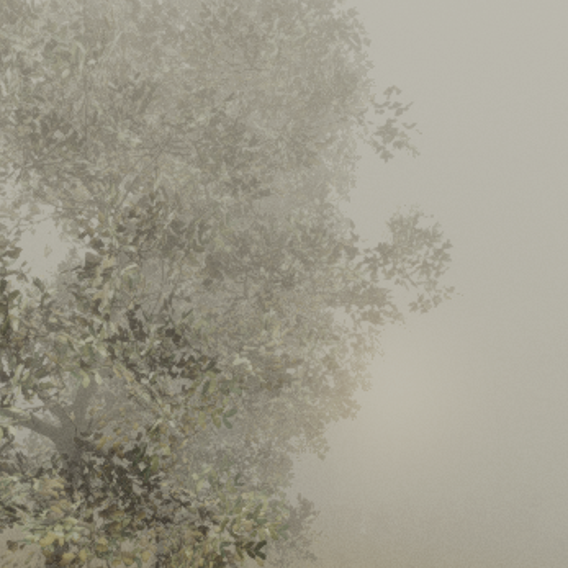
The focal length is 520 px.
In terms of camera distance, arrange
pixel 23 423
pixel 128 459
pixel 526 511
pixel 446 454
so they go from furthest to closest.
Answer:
1. pixel 446 454
2. pixel 526 511
3. pixel 23 423
4. pixel 128 459

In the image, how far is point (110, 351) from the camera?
7.10 m

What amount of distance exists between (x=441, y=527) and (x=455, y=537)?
195 cm

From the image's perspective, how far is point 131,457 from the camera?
847 cm

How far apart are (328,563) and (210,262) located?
18.1 m

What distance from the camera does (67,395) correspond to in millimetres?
15733

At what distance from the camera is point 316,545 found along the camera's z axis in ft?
90.4

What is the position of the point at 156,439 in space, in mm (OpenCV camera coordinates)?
(-1563, 1805, 6715)

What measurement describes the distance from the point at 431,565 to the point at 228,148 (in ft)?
85.5

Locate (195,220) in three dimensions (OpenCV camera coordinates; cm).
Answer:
(-141, -109, 823)

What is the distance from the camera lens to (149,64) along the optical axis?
9763 millimetres

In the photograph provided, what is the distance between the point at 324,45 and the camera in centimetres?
993

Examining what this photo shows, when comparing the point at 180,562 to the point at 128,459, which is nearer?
the point at 180,562

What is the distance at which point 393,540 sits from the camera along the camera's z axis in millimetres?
33661

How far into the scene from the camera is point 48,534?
23.9ft

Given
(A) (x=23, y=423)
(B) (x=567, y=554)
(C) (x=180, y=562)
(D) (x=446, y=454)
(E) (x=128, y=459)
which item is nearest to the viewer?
(C) (x=180, y=562)

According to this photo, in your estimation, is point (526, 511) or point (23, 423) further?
point (526, 511)

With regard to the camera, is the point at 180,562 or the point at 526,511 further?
the point at 526,511
